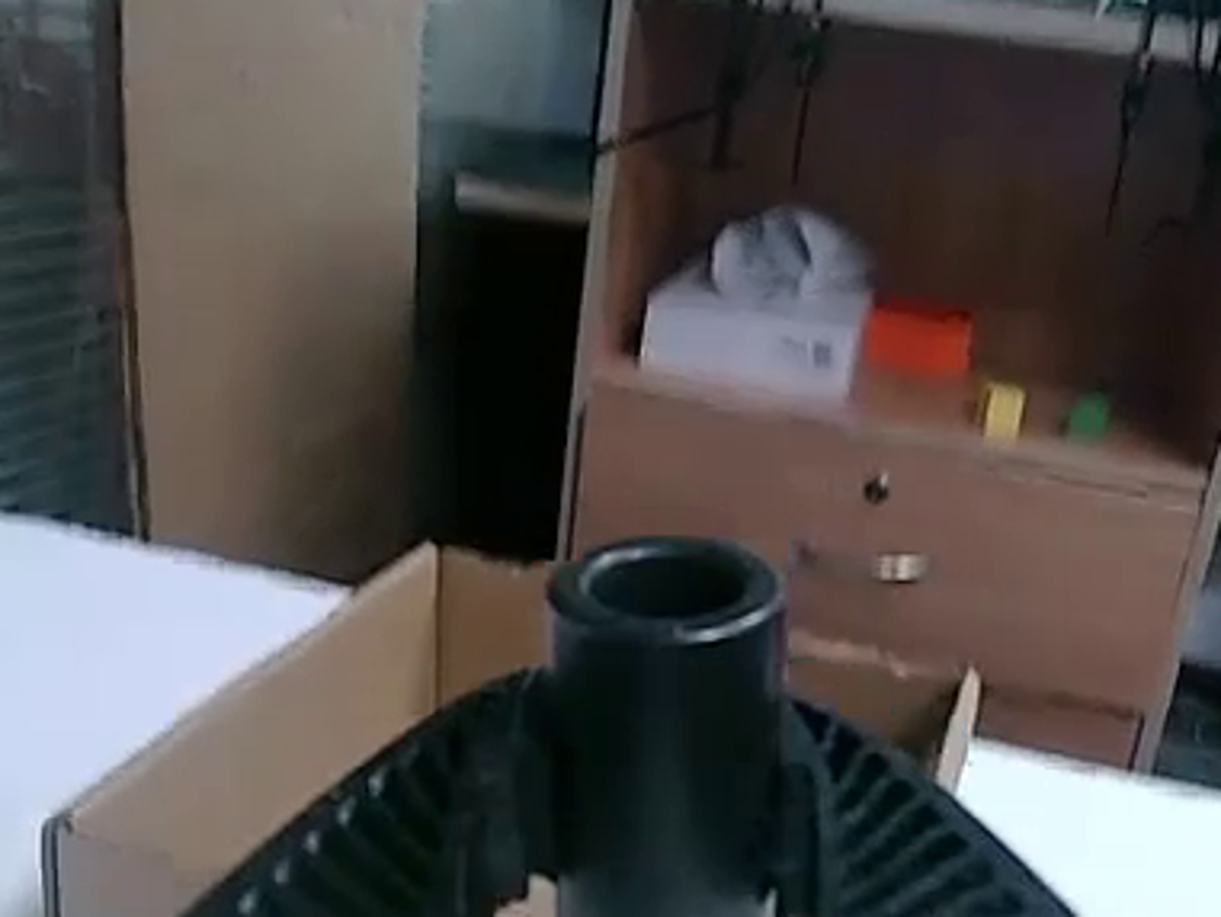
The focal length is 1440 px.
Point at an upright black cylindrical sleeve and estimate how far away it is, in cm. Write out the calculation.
Location: (664, 636)
Opposite edges: (556, 775), (780, 775)
Apparent size = 780 - 556 = 224 px
Real size: about 2.0 cm
Distance = focal length * real size / apparent size = 1440 * 2.0 / 224 = 12.9 cm
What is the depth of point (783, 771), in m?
0.13
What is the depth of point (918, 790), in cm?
11.9
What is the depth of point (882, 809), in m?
0.12
